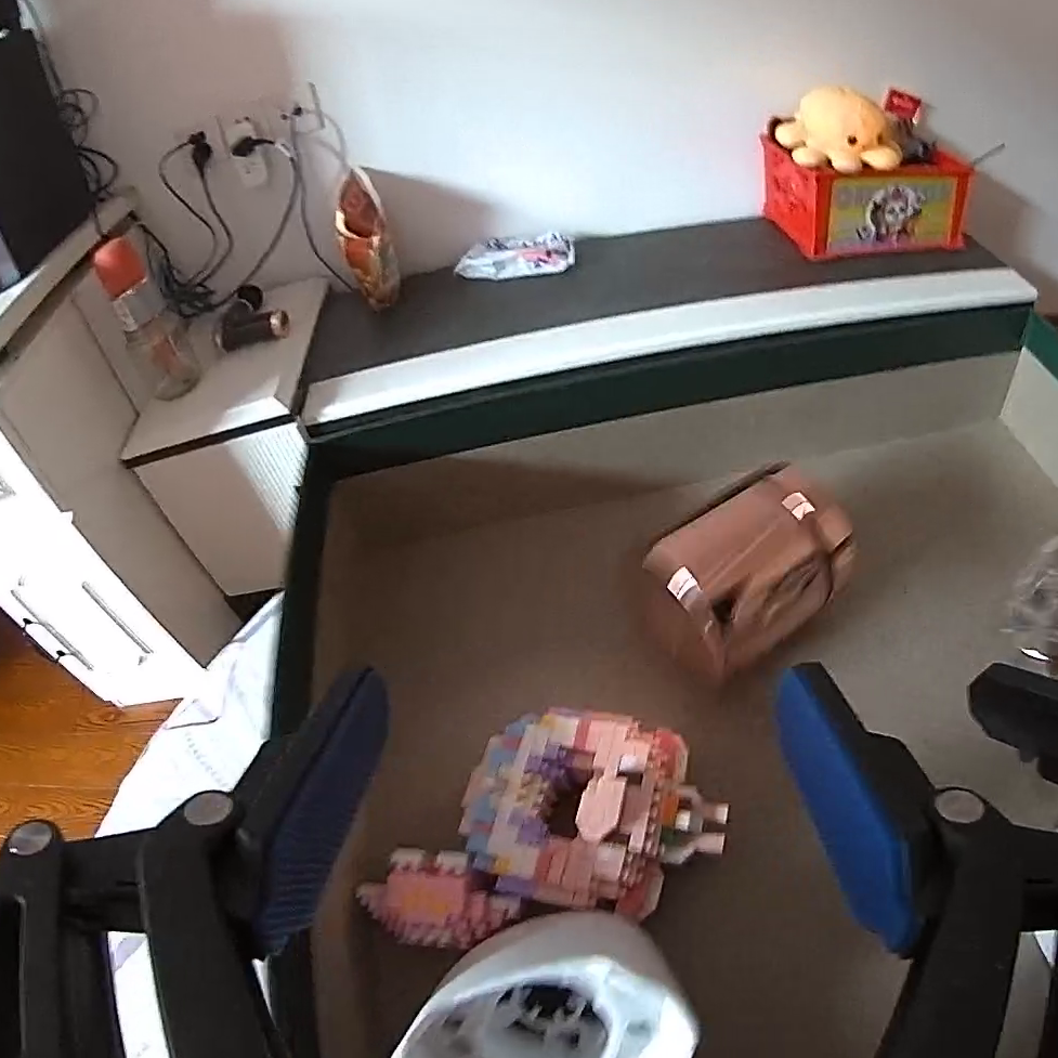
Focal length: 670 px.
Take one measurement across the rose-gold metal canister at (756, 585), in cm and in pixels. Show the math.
Real span ~ 4.5 cm
Edge pixels: (701, 506), (793, 637)
Span in pixels = sqrt((793 - 701)**2 + (637 - 506)**2) = 160 px
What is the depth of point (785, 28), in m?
0.876
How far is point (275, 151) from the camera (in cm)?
88.5
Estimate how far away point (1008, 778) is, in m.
0.148
